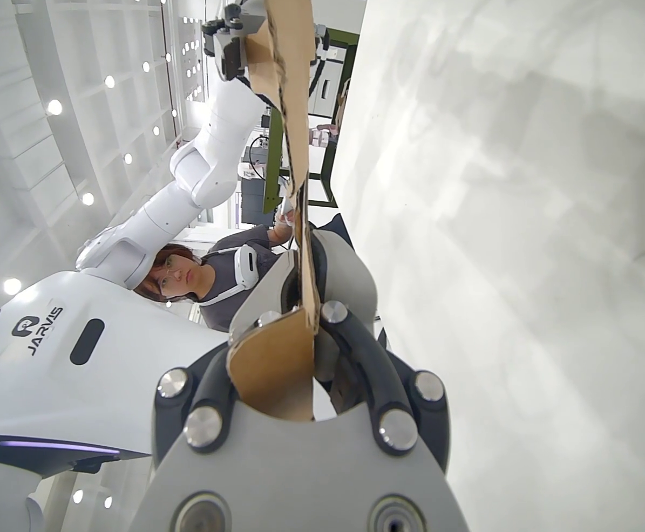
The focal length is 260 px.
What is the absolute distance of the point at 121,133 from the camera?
4439 mm

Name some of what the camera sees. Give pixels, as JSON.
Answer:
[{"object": "carton", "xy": [292, 110]}]

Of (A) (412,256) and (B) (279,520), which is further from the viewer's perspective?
(A) (412,256)

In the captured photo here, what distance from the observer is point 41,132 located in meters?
3.139

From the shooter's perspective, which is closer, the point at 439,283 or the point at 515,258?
the point at 515,258

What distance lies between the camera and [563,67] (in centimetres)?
15.5

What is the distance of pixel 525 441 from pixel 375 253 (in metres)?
0.324

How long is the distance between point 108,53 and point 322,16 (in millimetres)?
5092

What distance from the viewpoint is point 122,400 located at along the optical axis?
349mm

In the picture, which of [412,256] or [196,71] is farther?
[196,71]

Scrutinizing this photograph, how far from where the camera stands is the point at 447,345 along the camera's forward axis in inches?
11.30

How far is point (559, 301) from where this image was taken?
0.170 meters

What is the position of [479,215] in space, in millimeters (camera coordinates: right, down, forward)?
(147, -48, 238)

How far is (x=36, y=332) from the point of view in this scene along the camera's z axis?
31.0 centimetres

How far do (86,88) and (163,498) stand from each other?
592.7 centimetres

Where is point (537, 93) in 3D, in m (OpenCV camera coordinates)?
(0.163, -0.129, 0.176)

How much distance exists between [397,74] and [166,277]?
80.7cm

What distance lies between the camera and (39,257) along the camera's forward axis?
337.3cm
